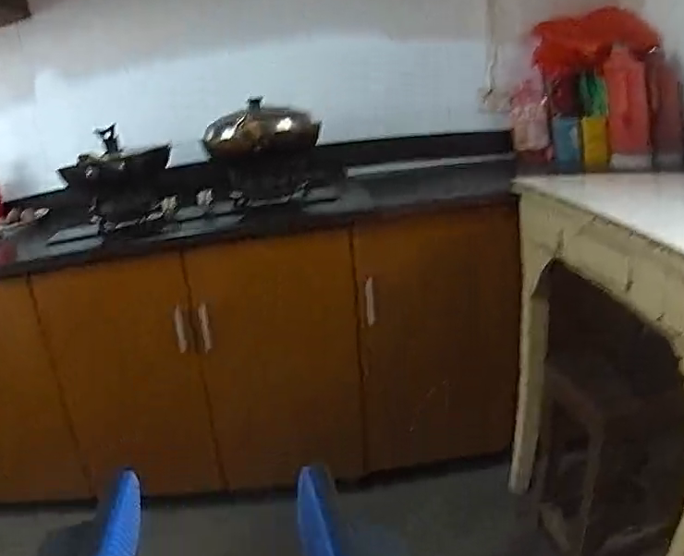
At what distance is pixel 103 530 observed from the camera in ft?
0.270

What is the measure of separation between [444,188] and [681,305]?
0.773 m

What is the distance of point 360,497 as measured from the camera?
142.3cm

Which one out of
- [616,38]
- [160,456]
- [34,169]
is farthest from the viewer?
[34,169]

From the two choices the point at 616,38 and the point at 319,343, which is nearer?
the point at 319,343

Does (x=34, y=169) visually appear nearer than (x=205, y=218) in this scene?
No

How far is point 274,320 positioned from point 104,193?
0.556m

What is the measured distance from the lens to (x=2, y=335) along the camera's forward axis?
1202 millimetres

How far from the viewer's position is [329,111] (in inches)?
67.54

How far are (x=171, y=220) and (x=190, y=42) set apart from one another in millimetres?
666

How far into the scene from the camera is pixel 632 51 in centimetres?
144.4

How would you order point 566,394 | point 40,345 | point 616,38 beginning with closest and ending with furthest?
point 566,394 < point 40,345 < point 616,38

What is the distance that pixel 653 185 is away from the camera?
43.79 inches

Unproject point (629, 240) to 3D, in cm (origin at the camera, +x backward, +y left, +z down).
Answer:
(-78.2, -44.0, -6.6)

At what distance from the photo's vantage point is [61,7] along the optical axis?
1.506 metres

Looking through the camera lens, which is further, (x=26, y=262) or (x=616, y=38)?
(x=616, y=38)

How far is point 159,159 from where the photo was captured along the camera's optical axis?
1389 mm

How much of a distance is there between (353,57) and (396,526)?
4.402 feet

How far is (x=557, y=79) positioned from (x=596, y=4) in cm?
42.4

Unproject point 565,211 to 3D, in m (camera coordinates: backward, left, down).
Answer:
(-1.000, -0.419, -0.129)

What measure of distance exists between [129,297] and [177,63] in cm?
81.4

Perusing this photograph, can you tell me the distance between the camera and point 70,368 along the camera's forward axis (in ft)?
4.103

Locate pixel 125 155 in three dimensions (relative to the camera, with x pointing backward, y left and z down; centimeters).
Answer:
(-130.0, 51.7, -31.1)
